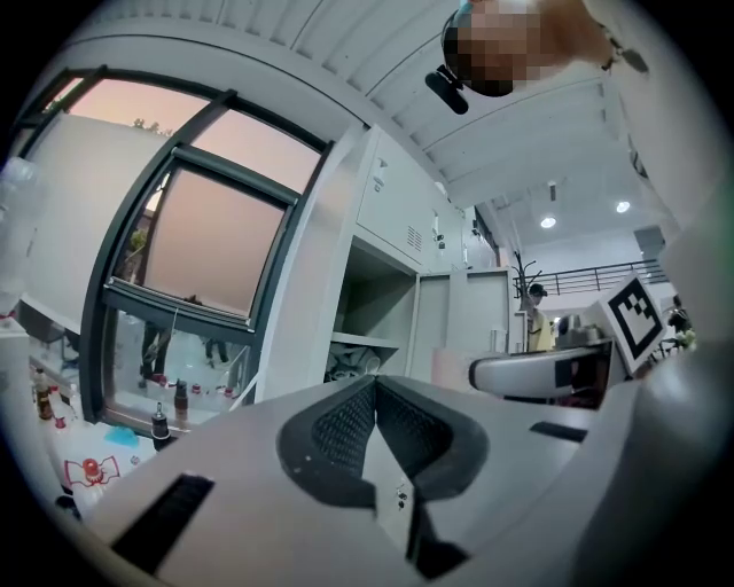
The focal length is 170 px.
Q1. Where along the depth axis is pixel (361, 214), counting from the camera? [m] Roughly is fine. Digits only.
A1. 0.38

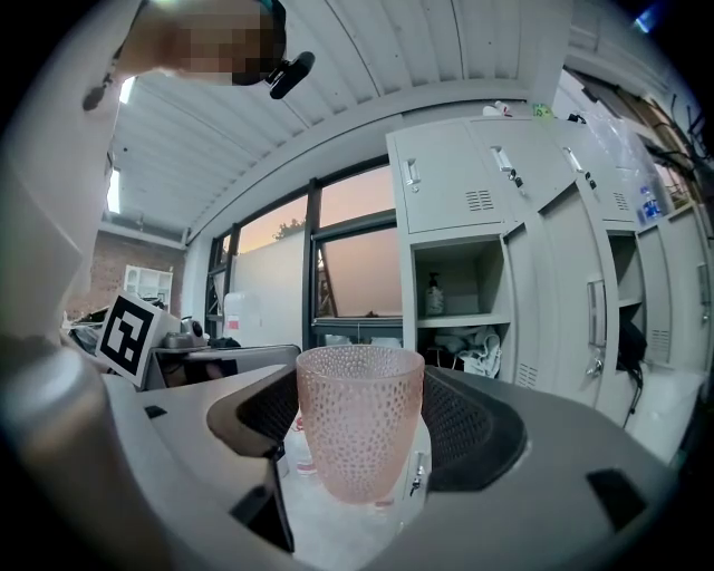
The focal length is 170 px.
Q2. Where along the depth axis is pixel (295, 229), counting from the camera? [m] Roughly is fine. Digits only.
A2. 1.73

